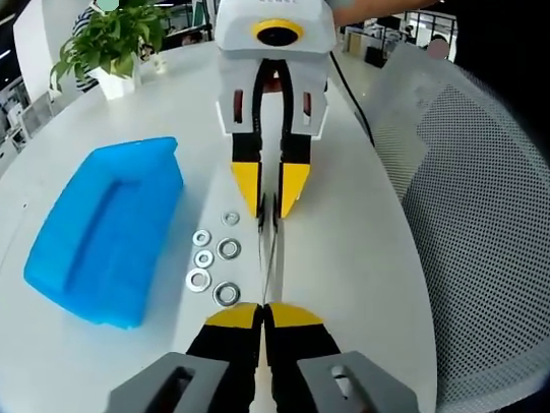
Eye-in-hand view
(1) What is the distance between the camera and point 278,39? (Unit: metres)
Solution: 0.092 m.
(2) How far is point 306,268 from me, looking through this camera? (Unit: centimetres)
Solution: 15.5 cm.
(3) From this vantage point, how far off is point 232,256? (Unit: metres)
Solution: 0.159 m.
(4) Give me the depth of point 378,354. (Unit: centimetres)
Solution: 10.9 cm.
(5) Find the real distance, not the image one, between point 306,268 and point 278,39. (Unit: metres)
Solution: 0.153 m.
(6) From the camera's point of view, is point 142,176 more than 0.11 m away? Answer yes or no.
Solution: Yes.
